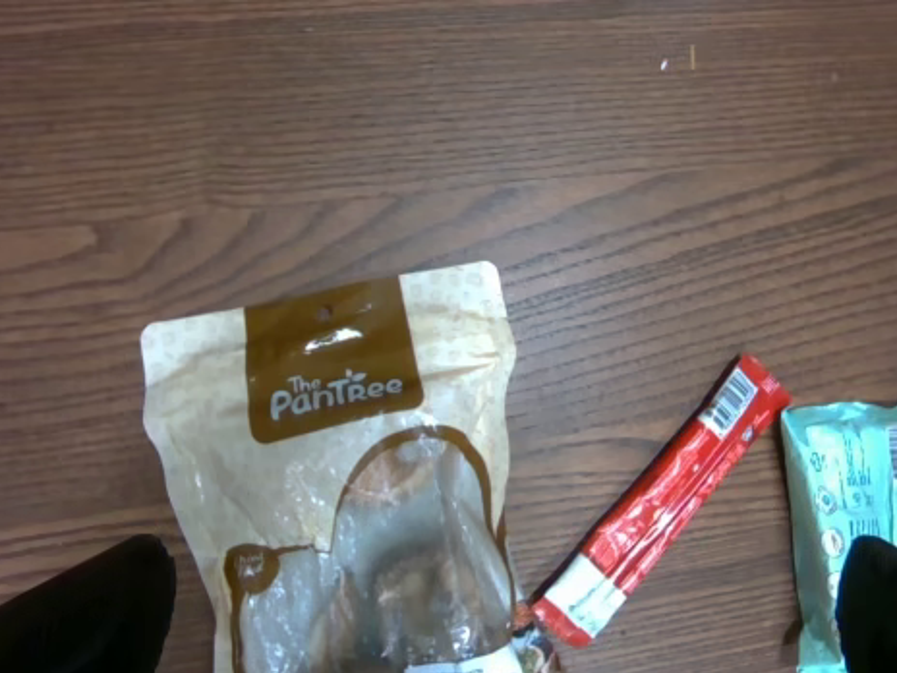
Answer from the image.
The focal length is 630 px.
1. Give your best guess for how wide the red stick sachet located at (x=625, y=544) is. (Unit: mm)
My estimate is 30 mm.
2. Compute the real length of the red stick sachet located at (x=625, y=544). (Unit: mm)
Somewhere around 157 mm.
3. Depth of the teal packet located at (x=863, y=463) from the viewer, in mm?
I'd say 295 mm.
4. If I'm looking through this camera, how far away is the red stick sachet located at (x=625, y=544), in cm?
Roughly 28.6 cm from the viewpoint.
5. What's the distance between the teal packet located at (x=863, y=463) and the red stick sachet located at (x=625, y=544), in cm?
I get 12.1 cm.
